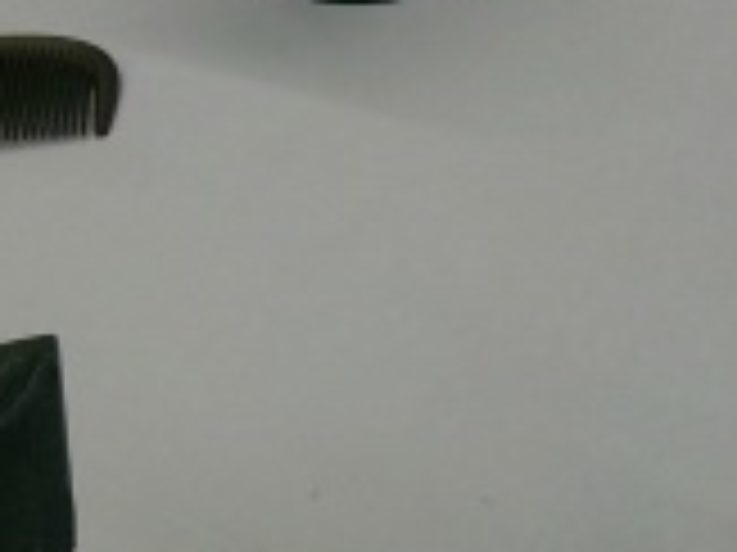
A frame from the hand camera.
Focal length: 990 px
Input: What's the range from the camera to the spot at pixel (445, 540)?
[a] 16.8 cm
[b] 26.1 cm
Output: a
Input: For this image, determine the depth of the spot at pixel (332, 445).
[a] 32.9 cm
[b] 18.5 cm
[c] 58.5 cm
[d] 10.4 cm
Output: b
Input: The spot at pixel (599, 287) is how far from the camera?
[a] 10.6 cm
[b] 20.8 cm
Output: b
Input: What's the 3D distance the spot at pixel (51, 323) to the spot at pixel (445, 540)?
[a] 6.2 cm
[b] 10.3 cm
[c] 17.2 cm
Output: b
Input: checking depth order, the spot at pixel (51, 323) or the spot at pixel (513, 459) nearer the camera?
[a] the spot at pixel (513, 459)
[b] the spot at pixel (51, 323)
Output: a
